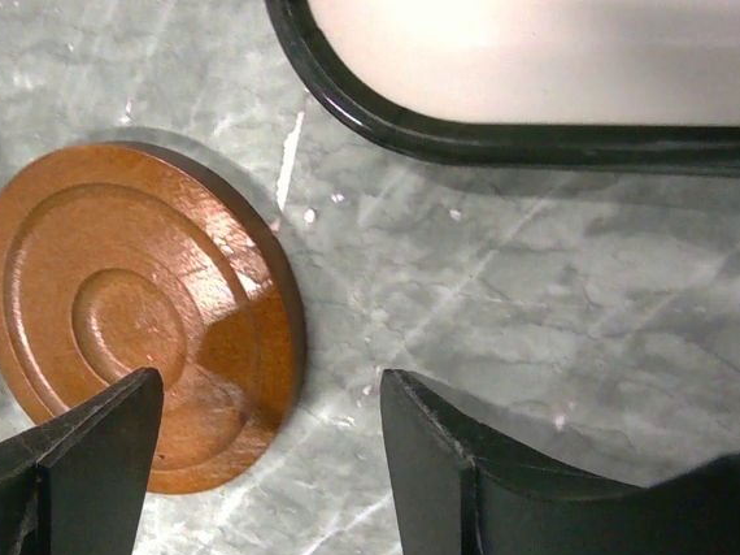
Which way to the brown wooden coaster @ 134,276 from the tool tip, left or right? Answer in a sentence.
The brown wooden coaster @ 134,276 is positioned to the gripper's left.
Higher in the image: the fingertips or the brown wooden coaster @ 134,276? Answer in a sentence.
The brown wooden coaster @ 134,276 is higher in the image.
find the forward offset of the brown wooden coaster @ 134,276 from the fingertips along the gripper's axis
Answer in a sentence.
Ignoring sideways offset, the brown wooden coaster @ 134,276 is ahead of the fingertips along the tool axis by 1.1 in.
